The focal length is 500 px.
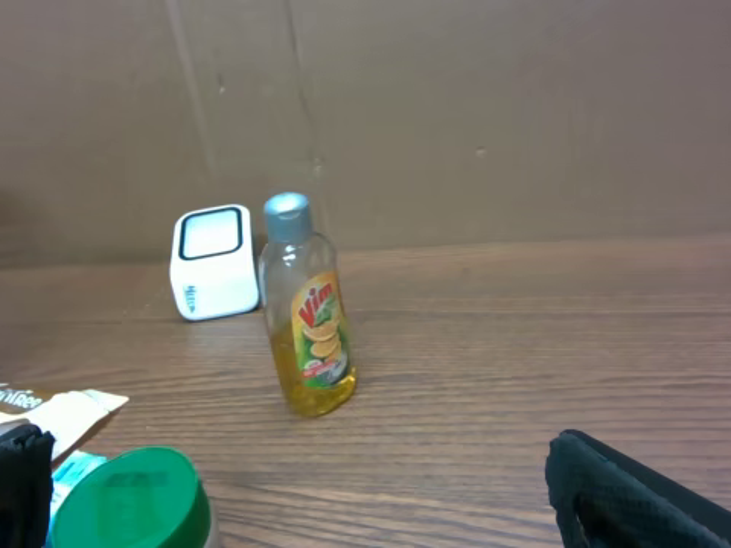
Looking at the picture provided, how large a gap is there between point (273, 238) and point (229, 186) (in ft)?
1.109

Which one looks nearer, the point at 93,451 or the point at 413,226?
the point at 93,451

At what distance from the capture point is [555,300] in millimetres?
482

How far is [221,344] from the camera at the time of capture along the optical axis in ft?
1.551

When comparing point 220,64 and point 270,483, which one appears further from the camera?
point 220,64

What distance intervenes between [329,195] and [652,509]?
56.3 centimetres

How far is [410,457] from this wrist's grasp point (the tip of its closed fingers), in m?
0.252

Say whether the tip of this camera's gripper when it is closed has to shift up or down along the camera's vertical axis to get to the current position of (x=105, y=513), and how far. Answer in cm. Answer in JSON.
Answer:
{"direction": "down", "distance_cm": 7.2}

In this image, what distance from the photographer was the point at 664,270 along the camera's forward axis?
0.513 meters

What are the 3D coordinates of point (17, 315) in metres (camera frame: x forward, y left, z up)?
(0.584, 0.445, -0.054)

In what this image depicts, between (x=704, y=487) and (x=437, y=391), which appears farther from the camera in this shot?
(x=437, y=391)

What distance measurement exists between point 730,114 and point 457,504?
47.6 centimetres

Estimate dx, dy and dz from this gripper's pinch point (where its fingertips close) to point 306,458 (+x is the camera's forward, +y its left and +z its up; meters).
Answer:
(0.240, 0.030, -0.092)

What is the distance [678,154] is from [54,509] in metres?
0.622

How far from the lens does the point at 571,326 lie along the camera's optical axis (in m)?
0.444

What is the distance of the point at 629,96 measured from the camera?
0.523 meters

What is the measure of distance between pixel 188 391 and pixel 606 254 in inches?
17.67

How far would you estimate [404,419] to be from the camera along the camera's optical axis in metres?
0.360

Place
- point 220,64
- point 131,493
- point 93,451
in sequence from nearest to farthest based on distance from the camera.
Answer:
point 131,493 < point 93,451 < point 220,64

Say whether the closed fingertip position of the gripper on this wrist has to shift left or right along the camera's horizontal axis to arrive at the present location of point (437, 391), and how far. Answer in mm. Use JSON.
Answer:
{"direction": "right", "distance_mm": 64}

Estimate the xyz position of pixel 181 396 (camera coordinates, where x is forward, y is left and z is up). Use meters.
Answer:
(0.407, 0.157, -0.105)

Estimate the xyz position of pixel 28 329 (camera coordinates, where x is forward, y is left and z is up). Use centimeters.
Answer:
(54.7, 40.2, -6.7)

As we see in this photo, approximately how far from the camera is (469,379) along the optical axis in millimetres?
392

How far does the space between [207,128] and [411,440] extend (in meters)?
0.454

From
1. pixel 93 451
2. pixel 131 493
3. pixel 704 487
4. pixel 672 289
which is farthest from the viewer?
pixel 672 289

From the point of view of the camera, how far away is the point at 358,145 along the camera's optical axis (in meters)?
0.583

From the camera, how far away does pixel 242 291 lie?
20.22 inches
